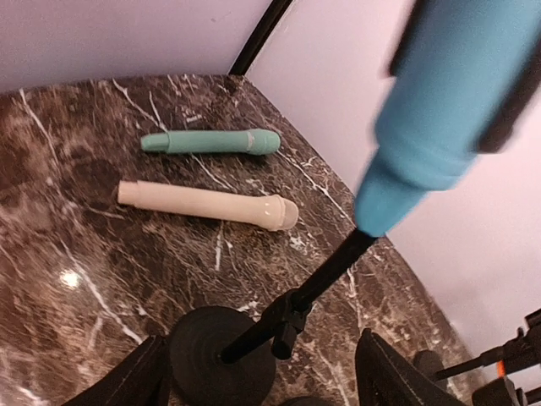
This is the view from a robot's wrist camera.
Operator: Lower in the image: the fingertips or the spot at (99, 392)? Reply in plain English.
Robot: The spot at (99, 392) is lower in the image.
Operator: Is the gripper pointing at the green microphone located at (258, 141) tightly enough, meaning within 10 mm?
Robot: Nope.
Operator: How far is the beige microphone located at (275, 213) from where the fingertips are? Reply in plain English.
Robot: The gap is 281 mm.
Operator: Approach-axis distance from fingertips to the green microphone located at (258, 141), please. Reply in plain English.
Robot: That'd be 394 mm.
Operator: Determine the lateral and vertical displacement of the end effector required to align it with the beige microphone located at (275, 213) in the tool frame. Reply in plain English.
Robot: Shift 14 mm right and 84 mm down.
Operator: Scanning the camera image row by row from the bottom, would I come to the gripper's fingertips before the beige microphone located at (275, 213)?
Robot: Yep.
